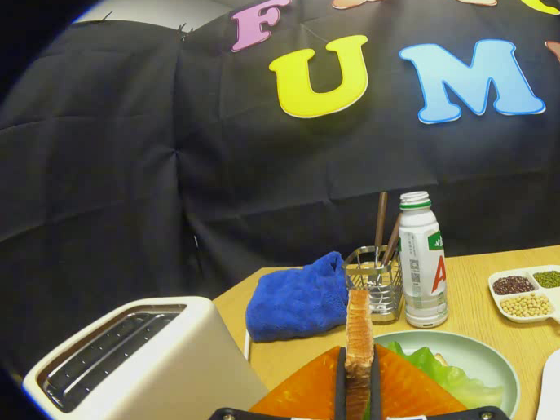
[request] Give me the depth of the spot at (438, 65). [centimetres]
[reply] 54.1 cm
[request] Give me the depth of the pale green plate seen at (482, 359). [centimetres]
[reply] 16.8 cm
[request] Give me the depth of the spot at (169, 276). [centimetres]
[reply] 95.2 cm
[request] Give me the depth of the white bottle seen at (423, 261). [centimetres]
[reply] 29.0 cm
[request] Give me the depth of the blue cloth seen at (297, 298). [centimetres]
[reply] 39.8 cm
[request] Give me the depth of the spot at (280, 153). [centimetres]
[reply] 80.9 cm
